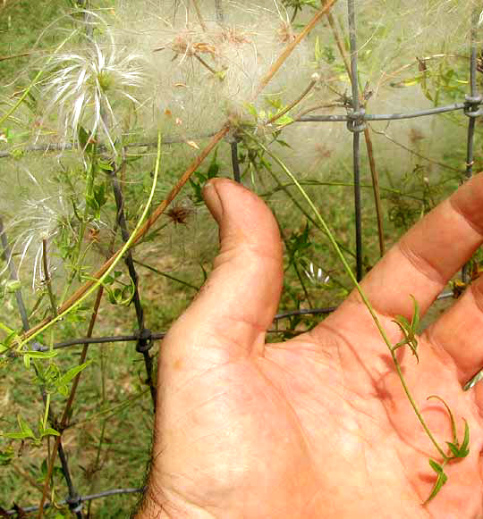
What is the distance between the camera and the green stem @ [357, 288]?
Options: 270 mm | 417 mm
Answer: 417 mm
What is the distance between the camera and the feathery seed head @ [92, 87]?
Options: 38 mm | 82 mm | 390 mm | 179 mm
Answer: 390 mm
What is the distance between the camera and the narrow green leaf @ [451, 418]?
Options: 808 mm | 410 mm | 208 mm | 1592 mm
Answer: 410 mm
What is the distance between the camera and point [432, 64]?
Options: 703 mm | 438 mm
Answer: 438 mm
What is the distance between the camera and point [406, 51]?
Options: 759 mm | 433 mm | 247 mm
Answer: 433 mm
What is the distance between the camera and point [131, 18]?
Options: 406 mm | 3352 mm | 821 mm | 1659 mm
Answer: 406 mm
